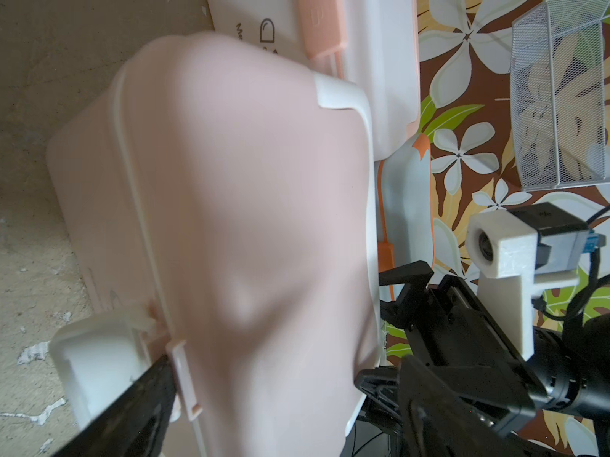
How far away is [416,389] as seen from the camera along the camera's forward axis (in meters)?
0.09

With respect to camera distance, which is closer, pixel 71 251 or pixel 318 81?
pixel 318 81

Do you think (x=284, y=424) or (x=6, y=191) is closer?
(x=284, y=424)

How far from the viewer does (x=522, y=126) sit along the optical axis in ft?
1.78

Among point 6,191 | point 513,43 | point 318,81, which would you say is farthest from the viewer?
point 513,43

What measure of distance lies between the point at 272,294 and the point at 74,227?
0.14m

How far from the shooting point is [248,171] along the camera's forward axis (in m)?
0.08

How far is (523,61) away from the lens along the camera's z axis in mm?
524

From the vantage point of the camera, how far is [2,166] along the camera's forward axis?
5.30 inches

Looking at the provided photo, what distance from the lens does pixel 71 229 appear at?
0.496 ft

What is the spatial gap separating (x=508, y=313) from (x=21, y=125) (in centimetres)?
32.4

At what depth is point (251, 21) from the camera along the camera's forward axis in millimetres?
221

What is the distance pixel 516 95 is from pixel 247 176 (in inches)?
26.58

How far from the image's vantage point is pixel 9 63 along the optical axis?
0.14 m

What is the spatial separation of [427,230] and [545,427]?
57.0 cm

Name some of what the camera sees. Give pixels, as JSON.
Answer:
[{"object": "latch", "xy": [97, 355]}]

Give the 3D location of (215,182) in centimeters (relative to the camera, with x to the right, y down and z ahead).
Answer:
(-2.7, -1.3, 7.5)

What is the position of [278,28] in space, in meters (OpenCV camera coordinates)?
(-0.023, -0.156, 0.210)
